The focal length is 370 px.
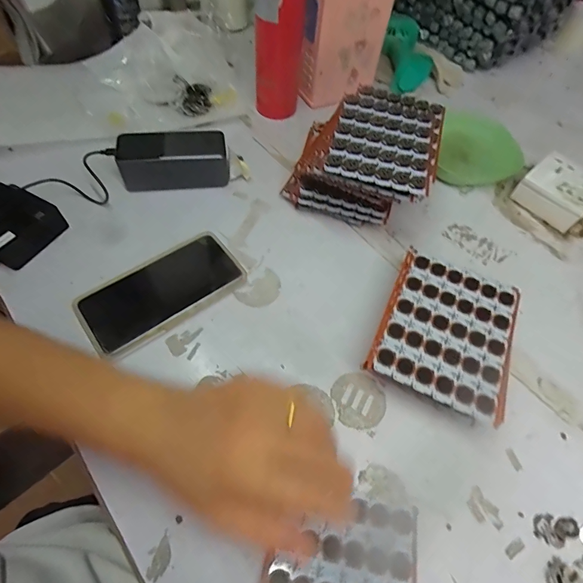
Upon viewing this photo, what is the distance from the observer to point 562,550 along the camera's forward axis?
309mm

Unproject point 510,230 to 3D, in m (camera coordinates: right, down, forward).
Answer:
(0.295, -0.082, 0.496)

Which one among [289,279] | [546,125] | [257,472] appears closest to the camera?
[257,472]

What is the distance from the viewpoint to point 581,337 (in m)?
0.41

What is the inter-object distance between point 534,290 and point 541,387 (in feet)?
0.41

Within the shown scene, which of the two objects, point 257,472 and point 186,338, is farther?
point 186,338

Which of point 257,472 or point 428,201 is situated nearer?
point 257,472

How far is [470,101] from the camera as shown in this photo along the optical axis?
0.65m

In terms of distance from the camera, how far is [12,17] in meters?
0.61

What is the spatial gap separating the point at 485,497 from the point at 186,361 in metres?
0.30

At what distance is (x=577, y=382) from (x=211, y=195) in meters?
0.47

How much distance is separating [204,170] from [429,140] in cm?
27.6

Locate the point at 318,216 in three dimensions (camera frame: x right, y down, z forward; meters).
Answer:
(0.035, -0.098, 0.480)

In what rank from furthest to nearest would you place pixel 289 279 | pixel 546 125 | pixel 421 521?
pixel 546 125, pixel 289 279, pixel 421 521

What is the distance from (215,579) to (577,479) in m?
0.33

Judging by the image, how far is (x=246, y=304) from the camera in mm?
402

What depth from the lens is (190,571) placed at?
28.2cm

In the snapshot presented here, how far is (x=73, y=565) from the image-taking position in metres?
0.33

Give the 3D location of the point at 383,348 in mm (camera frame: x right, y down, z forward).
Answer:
(85, 53, 339)

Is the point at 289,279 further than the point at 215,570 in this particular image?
Yes

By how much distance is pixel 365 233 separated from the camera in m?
0.47

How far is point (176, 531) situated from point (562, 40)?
40.91 inches

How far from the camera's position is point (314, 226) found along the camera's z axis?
472 millimetres
